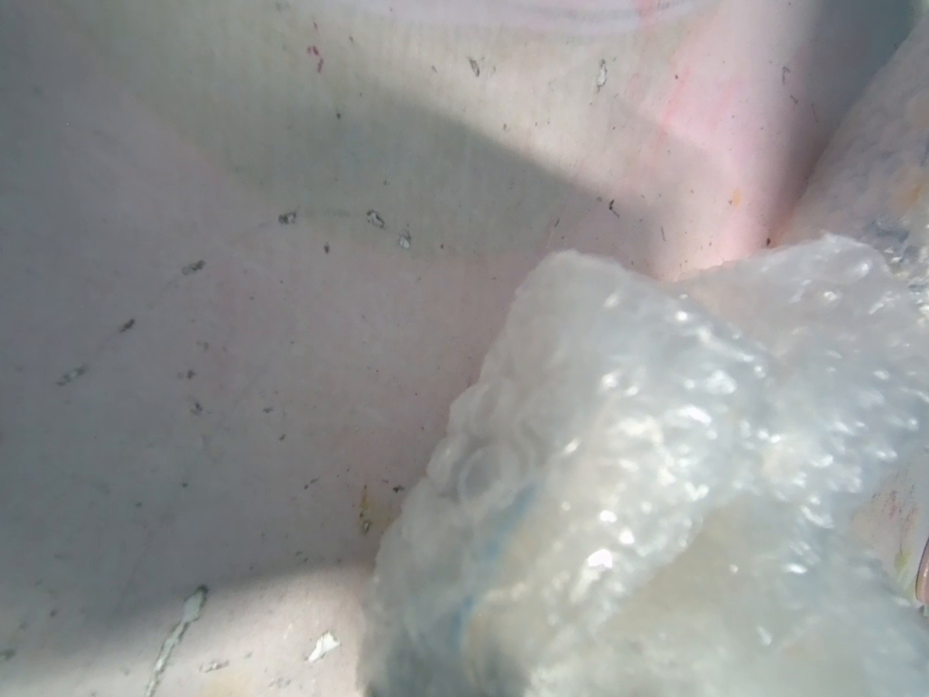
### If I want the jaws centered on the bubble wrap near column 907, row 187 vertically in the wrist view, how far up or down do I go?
The gripper's vertical error to the bubble wrap near column 907, row 187, expressed in its own frame, is 3.1 inches up.

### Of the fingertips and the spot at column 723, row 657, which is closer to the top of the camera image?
The fingertips are closer to the top edge than the spot at column 723, row 657.

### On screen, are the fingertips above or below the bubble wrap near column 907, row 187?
The fingertips appear below the bubble wrap near column 907, row 187 in the photo.

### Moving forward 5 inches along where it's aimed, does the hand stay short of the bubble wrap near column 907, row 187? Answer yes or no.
no

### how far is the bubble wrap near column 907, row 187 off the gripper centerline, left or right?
The off-center distance of the bubble wrap near column 907, row 187 from the gripper centerline is 6.7 inches to the right.

